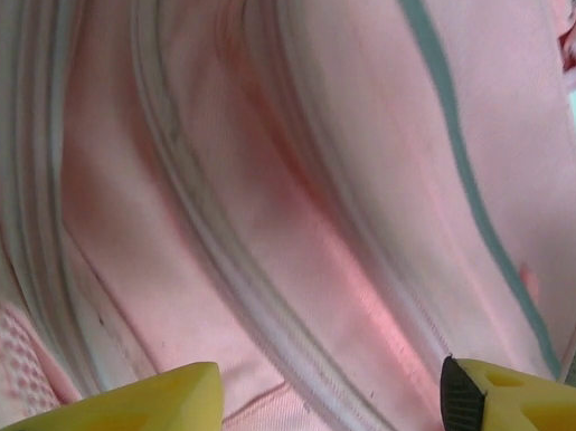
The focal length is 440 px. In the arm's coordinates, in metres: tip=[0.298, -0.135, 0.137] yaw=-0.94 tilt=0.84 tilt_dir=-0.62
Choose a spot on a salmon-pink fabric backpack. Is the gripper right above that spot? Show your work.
Salmon-pink fabric backpack: pixel (319, 174)
Going straight down, the gripper lands at: (195, 306)
Gap right in the picture ≈ 0.034 m
Gap up in the picture ≈ 0.038 m
Picture right, in the arm's axes = (cos(yaw), sin(yaw)) = (cos(-0.94), sin(-0.94)) = (0.590, -0.808)
Picture up, in the arm's axes = (-sin(yaw), cos(yaw)) = (0.808, 0.590)
Move = gap right × picture right + gap up × picture up = 0.034 × (0.590, -0.808) + 0.038 × (0.808, 0.590) = (0.051, -0.005) m
Goal = tip + move = (0.298, -0.135) + (0.051, -0.005) = (0.349, -0.140) m
Distance to move = √(0.051² + (-0.005)²) = 0.051 m
Lined up (within 0.02 m)? 0.051 ≥ 0.02, so no
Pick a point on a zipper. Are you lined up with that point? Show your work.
Zipper: pixel (260, 308)
Going straight down, the gripper lands at: (195, 306)
Gap right in the picture ≈ 0.017 m
Gap up in the picture ≈ -0.004 m
Picture right, in the arm's axes = (cos(yaw), sin(yaw)) = (cos(-0.94), sin(-0.94)) = (0.590, -0.808)
Picture up, in the arm's axes = (-sin(yaw), cos(yaw)) = (0.808, 0.590)
Move = gap right × picture right + gap up × picture up = 0.017 × (0.590, -0.808) + (-0.004) × (0.808, 0.590) = (0.007, -0.016) m
Goal = tip + move = (0.298, -0.135) + (0.007, -0.016) = (0.305, -0.151) m
Distance to move = √(0.007² + (-0.016)²) = 0.017 m
Lined up (within 0.02 m)? 0.017 < 0.02, so yes
